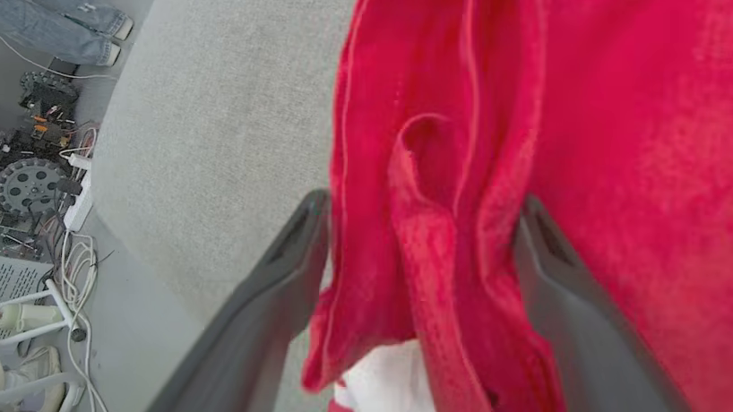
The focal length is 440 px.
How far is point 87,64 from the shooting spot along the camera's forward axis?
1.907 meters

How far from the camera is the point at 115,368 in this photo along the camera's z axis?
1345 mm

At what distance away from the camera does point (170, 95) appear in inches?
14.41

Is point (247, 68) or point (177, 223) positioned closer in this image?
point (247, 68)

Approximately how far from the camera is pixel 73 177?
1727 millimetres

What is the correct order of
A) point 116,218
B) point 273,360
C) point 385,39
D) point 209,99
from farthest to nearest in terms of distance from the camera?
point 116,218
point 209,99
point 385,39
point 273,360

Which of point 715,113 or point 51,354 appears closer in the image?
point 715,113

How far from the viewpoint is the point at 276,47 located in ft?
0.864

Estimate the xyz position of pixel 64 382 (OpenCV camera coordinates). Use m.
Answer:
(-0.971, 0.570, 1.534)

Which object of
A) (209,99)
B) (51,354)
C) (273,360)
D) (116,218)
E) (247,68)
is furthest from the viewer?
(51,354)

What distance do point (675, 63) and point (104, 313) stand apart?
169.4cm

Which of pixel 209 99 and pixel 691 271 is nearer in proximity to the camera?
pixel 691 271

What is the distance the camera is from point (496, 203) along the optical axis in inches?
3.73

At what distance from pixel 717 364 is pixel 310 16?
236 millimetres

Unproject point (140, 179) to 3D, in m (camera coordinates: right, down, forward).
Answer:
(-0.189, -0.023, 0.384)

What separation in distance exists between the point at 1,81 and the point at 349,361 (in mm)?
2407

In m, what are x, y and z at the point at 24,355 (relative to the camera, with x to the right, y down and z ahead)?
(-1.188, 0.517, 1.648)

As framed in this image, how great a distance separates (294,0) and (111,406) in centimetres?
142.4

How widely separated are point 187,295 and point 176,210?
0.063 meters

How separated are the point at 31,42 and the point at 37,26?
0.211ft

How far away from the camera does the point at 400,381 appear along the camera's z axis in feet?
0.414

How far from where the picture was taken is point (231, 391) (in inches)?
2.65

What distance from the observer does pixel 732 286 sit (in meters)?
0.086
